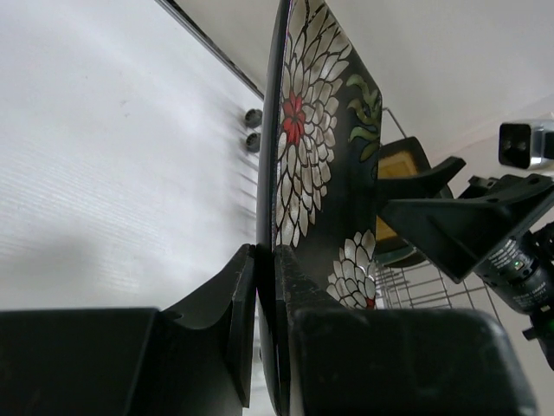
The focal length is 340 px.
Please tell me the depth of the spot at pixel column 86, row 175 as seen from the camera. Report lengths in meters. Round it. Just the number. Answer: 0.31
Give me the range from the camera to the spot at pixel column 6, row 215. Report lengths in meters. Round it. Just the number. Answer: 0.25
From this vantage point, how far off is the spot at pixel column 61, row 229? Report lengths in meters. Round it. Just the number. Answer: 0.28
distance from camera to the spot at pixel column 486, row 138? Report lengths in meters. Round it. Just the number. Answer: 0.89
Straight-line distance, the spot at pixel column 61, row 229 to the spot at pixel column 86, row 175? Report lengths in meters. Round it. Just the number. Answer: 0.06
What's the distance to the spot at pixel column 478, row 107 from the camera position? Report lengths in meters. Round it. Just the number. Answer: 0.82
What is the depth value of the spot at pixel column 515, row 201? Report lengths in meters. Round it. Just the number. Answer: 0.24
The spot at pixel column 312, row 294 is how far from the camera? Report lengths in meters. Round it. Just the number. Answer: 0.09
